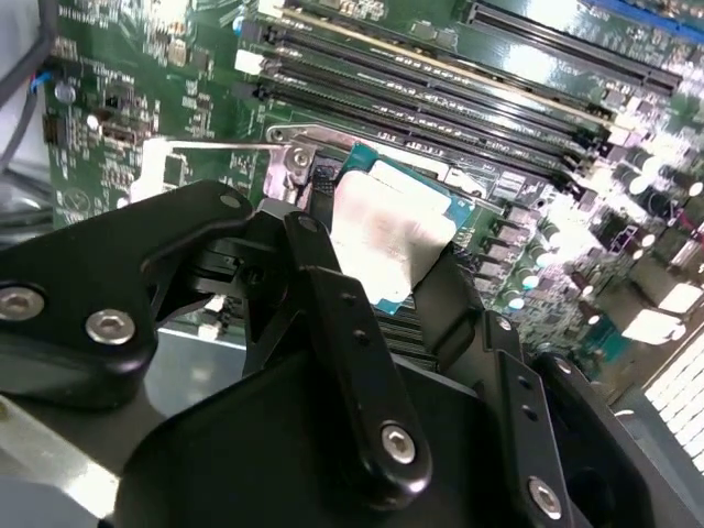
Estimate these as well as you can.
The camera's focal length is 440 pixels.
How far away does the point at (x=232, y=246) sit from the point where this was shot? (Unit: metres) No need to be exact. Leave out the unit. 0.10
How far away does the point at (x=37, y=271) sit from the point where this was shot? (Unit: metres) No need to be exact. Leave out the unit. 0.06
How much is the distance from the point at (x=319, y=79) to the point at (x=232, y=246)? (Unit: metres) No need to be exact. Leave out the unit. 0.10
Compute the depth of the point at (x=109, y=206) in camera coordinates. (Unit: metres) No need to be exact. Leave out the unit. 0.21
